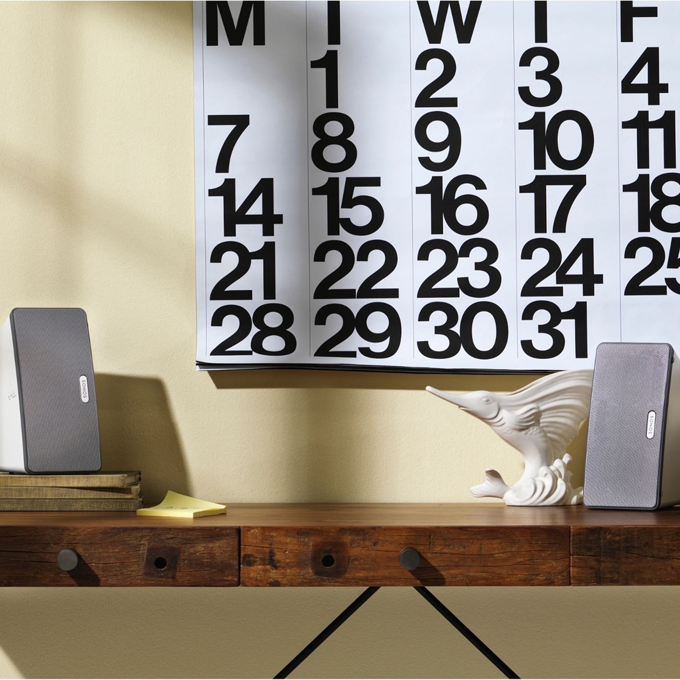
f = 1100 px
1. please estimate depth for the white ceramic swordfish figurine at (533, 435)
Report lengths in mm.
About 1813 mm
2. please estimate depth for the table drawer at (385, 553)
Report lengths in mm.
About 1577 mm
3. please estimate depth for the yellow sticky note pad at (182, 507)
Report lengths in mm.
About 1757 mm
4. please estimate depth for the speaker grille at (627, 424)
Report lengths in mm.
About 1756 mm
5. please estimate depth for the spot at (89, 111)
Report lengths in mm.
About 2006 mm
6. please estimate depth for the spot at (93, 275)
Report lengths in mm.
About 2000 mm
